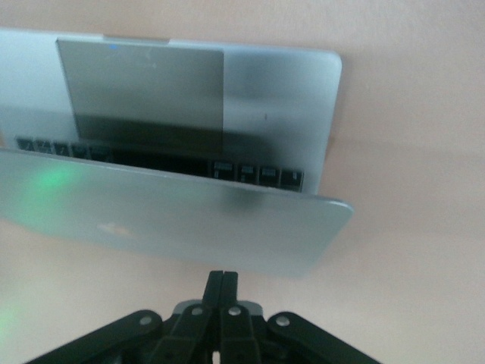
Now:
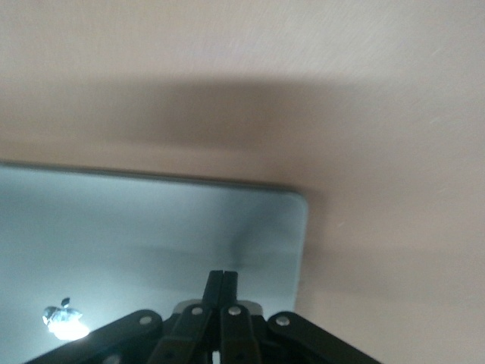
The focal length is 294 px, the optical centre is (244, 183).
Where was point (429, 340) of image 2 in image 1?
[427, 187]
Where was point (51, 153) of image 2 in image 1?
[142, 28]
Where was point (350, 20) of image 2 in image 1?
out of view
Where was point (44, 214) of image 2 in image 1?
[136, 79]
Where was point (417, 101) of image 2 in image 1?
out of view
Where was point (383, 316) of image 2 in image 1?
[393, 167]
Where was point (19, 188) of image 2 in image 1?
[118, 57]
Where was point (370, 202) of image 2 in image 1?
[391, 65]
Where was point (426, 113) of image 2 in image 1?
out of view
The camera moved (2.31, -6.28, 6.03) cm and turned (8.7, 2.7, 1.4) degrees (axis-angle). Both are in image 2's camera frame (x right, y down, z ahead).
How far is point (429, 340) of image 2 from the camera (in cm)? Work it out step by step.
Match in image 1: (427, 187)
Lens distortion: small
Corrected for the turn = (427, 187) rotated by (-8.7, -2.7, -1.4) degrees = (411, 227)
Disparity in y = 227 − 340 = -113 px
Pixels from centre = 227 − 183 = 44 px
Depth = (focal length × move down − pixels from centre × move ahead) / disparity = (294 × (-6.28) − 44 × 6.03) / (-113) = (-1846.32 − 265.32) / (-113) = -2111.64 / (-113) = 18.7 cm
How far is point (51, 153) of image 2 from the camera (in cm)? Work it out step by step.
Match in image 1: (142, 28)
Lens distortion: small
Corrected for the turn = (142, 28) rotated by (-8.7, -2.7, -1.4) degrees = (130, 82)
Disparity in x = 130 − 51 = 79 px
Pixels from centre = 130 − 244 = -114 px
Depth = (focal length × move right − pixels from centre × move ahead) / disparity = (294 × 2.31 − (-114) × 6.03) / 79 = (679.14 − (-687.42)) / 79 = 1366.56 / 79 = 17.3 cm
